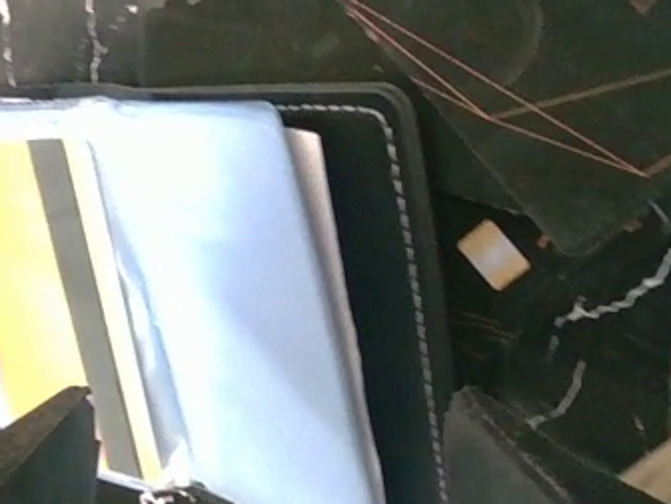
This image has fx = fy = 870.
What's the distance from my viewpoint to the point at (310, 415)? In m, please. approximately 0.174 meters
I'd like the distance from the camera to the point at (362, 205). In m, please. approximately 0.152 meters
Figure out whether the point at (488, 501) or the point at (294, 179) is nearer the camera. the point at (488, 501)
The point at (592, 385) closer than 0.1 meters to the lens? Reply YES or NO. NO
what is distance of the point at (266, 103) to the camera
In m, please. approximately 0.155 meters
